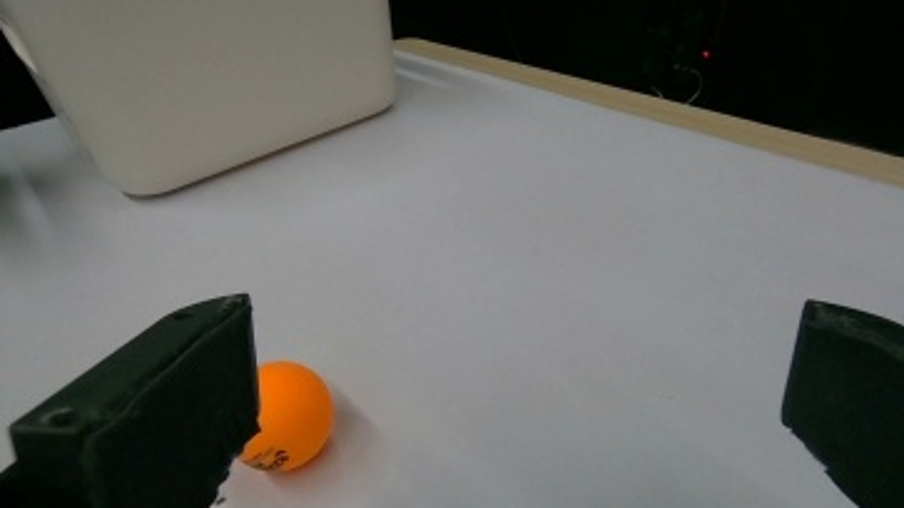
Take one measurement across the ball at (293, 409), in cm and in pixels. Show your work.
Physical size ≈ 3.8 cm
Edge pixels: (280, 471), (303, 364)
Apparent size = √((303 - 280)² + (471 - 364)²) = 109 px
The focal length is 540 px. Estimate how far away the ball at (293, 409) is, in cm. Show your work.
Distance from the camera = focal length · physical size / apparent size = 540 · 3.8 / 109 = 18.8 cm
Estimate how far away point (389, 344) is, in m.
0.254
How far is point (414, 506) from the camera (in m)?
0.190
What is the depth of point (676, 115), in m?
0.441
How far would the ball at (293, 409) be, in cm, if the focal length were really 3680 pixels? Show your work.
Distance from the camera = focal length · physical size / apparent size = 3680 · 3.8 / 109 = 128.3 cm
